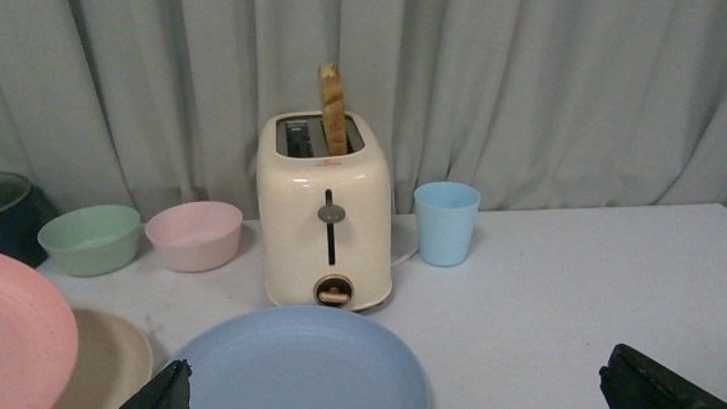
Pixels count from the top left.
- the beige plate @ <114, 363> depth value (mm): 476
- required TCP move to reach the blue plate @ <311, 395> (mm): left 30 / down 260 / forward 241
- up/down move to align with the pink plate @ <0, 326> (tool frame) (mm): down 193
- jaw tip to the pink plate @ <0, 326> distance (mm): 425
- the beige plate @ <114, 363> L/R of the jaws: left
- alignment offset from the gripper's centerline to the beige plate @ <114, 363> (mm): left 217 / down 262
